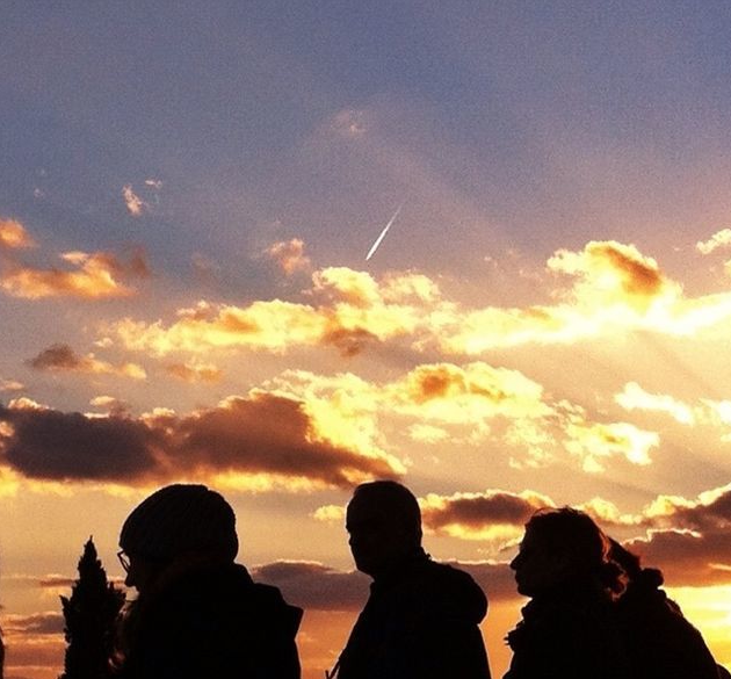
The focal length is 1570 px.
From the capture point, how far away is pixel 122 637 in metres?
3.48

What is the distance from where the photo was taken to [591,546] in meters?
4.89

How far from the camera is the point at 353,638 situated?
411cm

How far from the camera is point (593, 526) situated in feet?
16.3

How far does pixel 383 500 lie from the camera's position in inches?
165

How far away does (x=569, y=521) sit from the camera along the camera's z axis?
4932 millimetres

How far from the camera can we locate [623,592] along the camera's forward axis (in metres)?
5.18
